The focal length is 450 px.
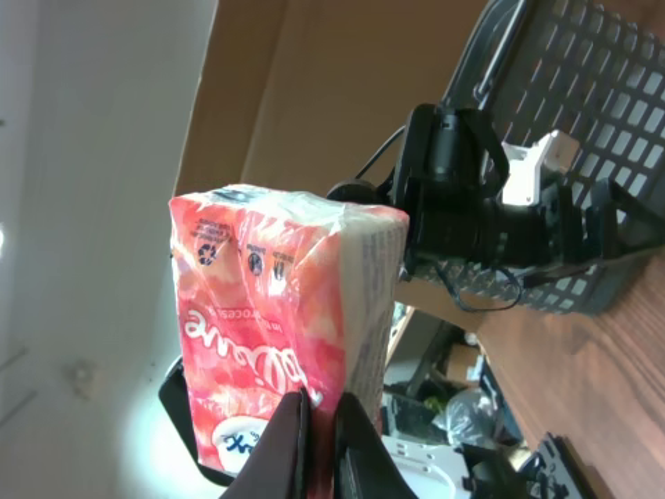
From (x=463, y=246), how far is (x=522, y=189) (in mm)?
92

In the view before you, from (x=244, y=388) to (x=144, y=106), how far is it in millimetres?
2439

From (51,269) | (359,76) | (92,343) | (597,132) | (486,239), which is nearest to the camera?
(486,239)

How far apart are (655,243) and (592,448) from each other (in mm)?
303

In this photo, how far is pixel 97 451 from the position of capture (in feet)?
10.496

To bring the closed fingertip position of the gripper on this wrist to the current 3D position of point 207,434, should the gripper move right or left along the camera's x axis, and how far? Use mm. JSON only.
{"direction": "left", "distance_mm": 31}

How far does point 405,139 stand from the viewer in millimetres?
365

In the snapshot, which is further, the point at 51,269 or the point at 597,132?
the point at 51,269

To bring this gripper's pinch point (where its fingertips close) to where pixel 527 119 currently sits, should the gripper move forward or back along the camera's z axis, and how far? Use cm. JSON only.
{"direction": "forward", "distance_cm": 43.2}

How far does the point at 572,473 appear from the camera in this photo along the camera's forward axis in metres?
0.526

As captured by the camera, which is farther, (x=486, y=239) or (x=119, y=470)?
(x=119, y=470)

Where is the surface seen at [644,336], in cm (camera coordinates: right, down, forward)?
(35.9, 9.9, 52.0)

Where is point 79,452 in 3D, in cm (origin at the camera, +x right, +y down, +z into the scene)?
(-184.6, 148.2, 321.7)

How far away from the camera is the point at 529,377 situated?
724mm

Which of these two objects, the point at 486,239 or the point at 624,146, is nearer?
the point at 486,239

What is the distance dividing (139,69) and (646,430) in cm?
237.8

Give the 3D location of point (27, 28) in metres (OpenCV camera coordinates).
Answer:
(-1.442, -1.044, 2.066)

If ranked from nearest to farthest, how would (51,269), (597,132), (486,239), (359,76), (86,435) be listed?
(486,239)
(597,132)
(359,76)
(51,269)
(86,435)

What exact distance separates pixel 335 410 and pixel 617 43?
584 mm

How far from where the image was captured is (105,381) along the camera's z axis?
9.681ft

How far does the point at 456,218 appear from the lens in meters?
0.367

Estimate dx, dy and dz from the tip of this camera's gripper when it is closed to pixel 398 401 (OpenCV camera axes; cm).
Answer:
(36.9, 81.3, 242.4)

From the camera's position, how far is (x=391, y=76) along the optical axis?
0.905 metres

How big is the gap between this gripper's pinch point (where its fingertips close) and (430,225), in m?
0.287

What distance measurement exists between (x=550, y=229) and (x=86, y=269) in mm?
2791

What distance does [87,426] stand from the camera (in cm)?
311.7

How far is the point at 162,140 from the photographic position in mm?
2293
